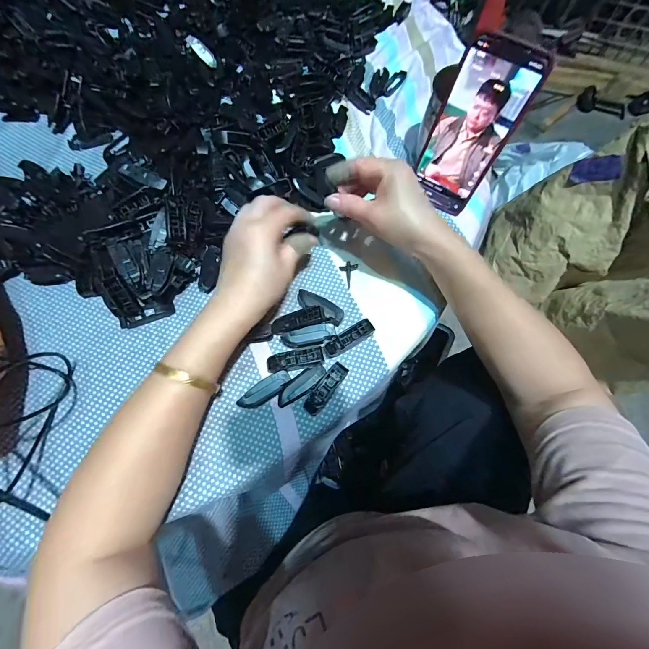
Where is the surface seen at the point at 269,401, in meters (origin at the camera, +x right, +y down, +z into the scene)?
(-0.054, 0.076, 0.308)

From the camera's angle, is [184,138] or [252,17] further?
[252,17]

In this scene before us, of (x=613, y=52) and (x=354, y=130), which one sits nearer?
(x=354, y=130)

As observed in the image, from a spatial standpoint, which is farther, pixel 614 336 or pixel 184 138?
pixel 614 336

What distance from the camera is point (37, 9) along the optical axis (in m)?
0.467

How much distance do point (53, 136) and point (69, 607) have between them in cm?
53.6

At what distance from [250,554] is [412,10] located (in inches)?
35.89

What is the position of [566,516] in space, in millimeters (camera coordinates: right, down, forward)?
(175, 139, 225)

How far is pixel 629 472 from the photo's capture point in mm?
218

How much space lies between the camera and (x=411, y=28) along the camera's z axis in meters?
0.520

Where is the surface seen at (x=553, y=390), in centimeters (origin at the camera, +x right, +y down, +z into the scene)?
(21.4, 6.2, 29.0)

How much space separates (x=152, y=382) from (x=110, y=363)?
15.6 centimetres

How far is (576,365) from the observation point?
290 millimetres

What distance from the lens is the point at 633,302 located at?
0.744 metres

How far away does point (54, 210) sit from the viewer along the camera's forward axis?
0.354 meters

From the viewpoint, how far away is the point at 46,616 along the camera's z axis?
184 mm

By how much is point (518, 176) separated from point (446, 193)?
3.637 ft

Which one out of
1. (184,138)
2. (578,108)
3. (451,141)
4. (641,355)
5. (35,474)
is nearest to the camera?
(35,474)

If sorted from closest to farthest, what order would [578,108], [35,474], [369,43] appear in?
[35,474] → [369,43] → [578,108]

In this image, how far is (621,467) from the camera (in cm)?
22.3

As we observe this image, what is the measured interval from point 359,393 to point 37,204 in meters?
0.429

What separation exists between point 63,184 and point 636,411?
1.741 metres

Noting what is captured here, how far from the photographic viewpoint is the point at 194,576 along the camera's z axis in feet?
1.457
